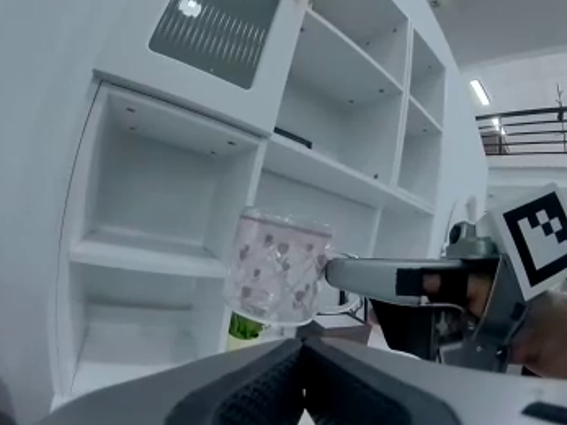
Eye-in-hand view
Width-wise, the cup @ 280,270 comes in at 0.071 metres.
